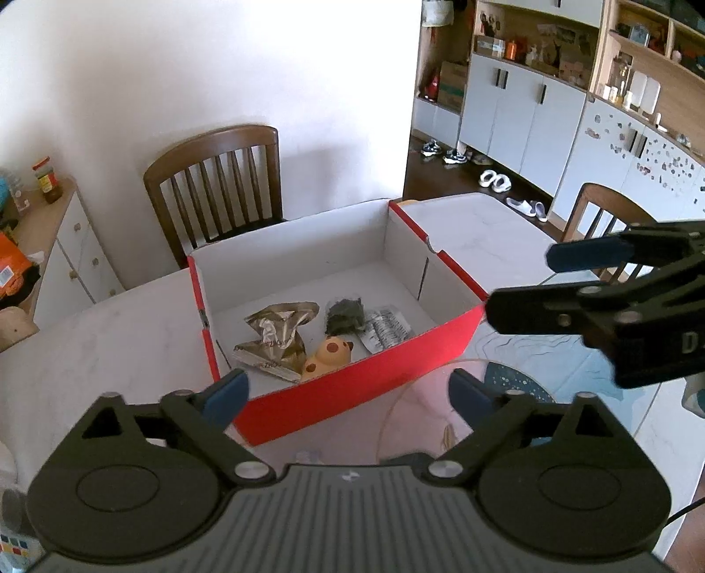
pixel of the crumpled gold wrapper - 276,336
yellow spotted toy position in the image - 328,355
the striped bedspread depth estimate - Not in this picture.
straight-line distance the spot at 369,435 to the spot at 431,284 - 8.0 in.
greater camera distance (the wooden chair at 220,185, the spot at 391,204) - The wooden chair at 220,185.
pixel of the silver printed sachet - 385,327
